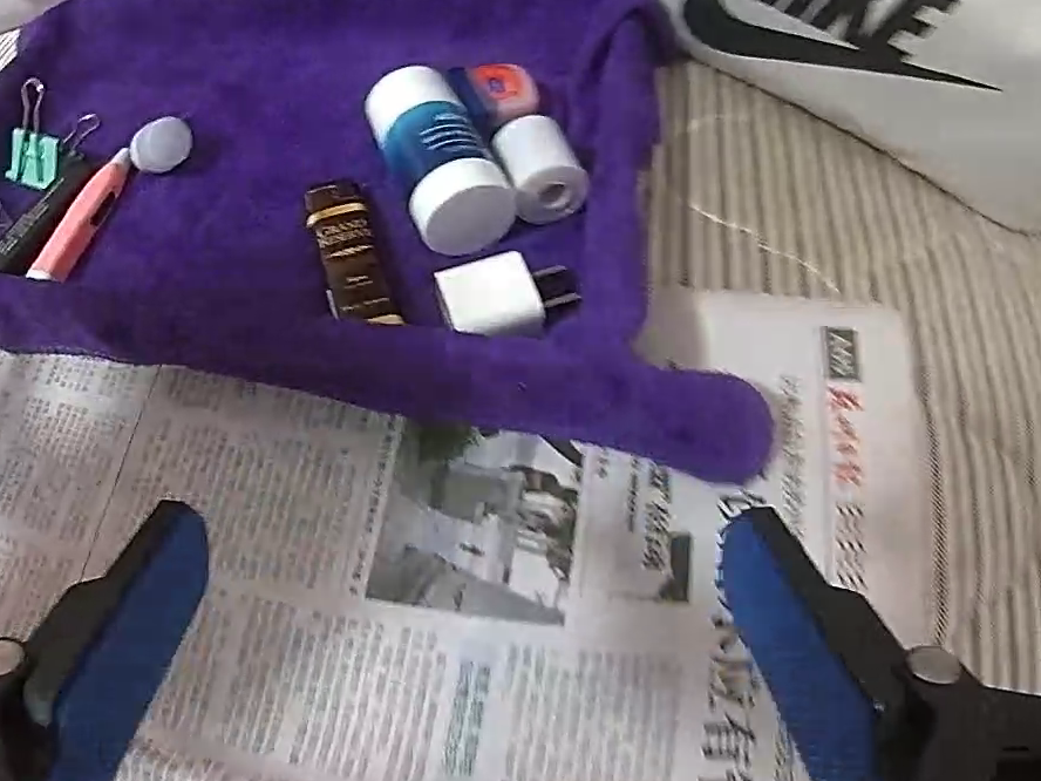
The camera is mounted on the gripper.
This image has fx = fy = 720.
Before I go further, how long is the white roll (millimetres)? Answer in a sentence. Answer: In real life, the white roll is about 42 mm long.
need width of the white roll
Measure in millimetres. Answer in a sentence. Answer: The physical width of the white roll comes out to 27 mm.
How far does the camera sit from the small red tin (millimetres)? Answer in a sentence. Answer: Seen from the camera, the small red tin lies at a depth of 292 mm.
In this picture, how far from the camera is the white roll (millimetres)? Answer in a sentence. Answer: The distance from the camera to the white roll is 253 mm.
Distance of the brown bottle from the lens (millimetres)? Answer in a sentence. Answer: From the viewpoint of this photo, the brown bottle is 260 mm away.
